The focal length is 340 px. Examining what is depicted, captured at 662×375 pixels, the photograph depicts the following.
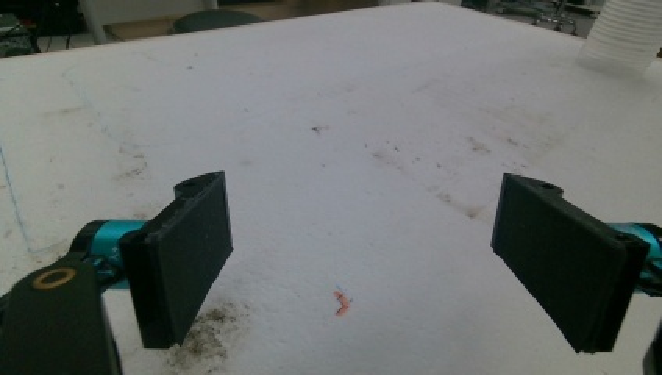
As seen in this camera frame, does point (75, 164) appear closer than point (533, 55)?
Yes

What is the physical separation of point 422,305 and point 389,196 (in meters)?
0.069

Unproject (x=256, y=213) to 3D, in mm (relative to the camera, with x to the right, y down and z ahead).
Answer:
(-39, 13, 176)

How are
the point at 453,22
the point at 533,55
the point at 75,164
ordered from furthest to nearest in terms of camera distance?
the point at 453,22 → the point at 533,55 → the point at 75,164

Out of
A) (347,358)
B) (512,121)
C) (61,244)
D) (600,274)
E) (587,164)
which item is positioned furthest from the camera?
(512,121)

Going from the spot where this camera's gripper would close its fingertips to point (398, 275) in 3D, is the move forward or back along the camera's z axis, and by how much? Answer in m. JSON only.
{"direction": "forward", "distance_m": 0.039}

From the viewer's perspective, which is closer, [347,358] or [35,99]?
[347,358]

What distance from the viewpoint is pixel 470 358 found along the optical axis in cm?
12.6

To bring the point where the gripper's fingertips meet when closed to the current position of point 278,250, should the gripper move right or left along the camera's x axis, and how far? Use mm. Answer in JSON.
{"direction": "left", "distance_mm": 34}

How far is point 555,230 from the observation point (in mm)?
79

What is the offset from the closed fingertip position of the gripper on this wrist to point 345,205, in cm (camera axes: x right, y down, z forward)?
(-0.2, 0.2, 7.3)

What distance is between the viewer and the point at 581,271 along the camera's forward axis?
0.230ft

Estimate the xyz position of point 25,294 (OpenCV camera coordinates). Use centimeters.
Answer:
(-5.3, 1.9, 5.9)

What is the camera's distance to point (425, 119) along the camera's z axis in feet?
0.885

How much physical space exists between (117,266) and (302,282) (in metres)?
0.085

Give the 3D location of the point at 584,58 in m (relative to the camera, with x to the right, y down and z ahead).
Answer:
(0.304, -0.155, 0.404)

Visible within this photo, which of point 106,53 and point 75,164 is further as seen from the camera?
point 106,53

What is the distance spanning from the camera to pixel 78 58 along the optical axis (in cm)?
31.3

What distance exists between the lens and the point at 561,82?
360 millimetres

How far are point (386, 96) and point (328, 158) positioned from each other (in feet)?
0.371

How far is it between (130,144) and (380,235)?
167 millimetres

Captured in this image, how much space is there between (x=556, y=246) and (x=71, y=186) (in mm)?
219

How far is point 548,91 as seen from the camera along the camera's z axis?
0.336 m

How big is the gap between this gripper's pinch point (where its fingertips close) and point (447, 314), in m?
0.064

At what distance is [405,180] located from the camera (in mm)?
207

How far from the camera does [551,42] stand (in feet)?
1.570
